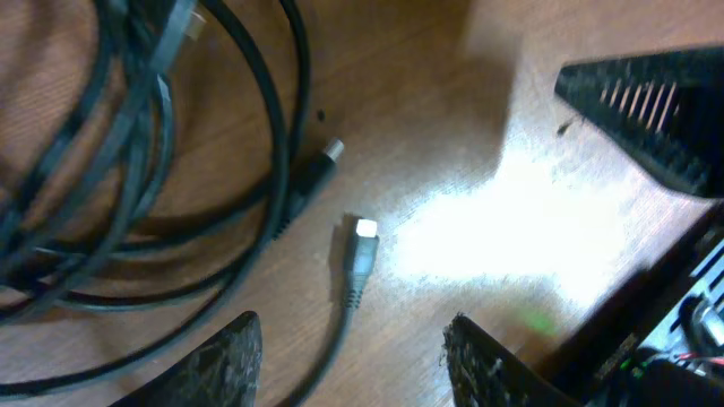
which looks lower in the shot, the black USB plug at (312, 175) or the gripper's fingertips the gripper's fingertips
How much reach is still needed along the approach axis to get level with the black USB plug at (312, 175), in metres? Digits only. 0.091
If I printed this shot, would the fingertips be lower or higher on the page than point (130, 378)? higher
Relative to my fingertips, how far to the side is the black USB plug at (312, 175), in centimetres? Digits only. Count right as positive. -2.3
